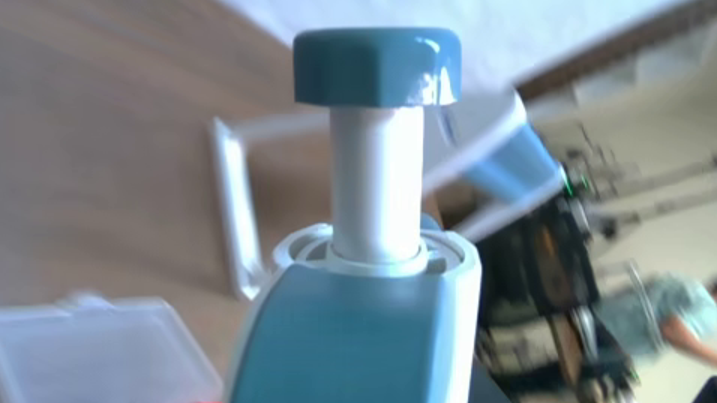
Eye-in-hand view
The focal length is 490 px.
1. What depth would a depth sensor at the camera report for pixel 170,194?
40.8 centimetres.
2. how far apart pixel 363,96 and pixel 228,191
41.3 centimetres.
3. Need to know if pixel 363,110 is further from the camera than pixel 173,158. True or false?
False.
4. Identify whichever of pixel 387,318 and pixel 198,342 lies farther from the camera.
Pixel 198,342.
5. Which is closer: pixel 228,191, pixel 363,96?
Pixel 363,96.
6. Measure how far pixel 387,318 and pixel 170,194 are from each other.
38.0 centimetres.
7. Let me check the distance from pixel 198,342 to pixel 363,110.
37.1 centimetres.
